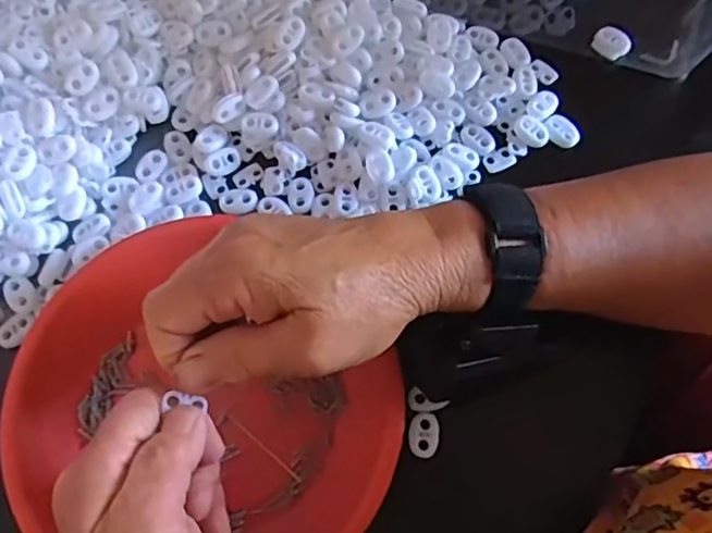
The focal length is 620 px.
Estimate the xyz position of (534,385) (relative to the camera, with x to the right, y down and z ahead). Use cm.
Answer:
(10.4, 7.0, 36.5)

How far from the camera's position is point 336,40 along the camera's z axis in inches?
14.76

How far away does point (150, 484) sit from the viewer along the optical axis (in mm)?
223

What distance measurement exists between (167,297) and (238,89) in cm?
17.3

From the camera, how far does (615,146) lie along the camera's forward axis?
1.465 feet

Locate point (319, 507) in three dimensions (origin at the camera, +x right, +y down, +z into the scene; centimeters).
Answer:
(-1.8, 11.7, 30.3)

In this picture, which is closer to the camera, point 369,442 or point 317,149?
point 369,442

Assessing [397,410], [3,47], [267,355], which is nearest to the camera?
[267,355]

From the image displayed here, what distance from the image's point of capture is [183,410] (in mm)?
258

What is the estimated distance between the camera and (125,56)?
0.380 meters

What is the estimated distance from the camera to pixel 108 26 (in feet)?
1.227

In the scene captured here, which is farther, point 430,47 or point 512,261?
point 430,47

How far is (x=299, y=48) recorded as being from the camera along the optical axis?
1.235 feet

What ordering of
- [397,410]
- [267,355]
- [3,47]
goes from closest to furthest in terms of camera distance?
[267,355] → [397,410] → [3,47]

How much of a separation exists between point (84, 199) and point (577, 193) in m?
0.269

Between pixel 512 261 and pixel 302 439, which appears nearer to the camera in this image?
pixel 512 261

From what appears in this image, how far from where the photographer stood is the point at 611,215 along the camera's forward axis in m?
0.276

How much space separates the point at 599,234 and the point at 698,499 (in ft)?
0.382

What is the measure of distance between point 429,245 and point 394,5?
21.0 cm

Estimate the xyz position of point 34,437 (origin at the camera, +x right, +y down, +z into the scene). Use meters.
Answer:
(-0.162, 0.087, 0.315)

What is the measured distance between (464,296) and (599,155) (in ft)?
0.814

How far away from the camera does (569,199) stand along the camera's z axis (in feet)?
0.919

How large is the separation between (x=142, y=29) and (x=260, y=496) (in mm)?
281
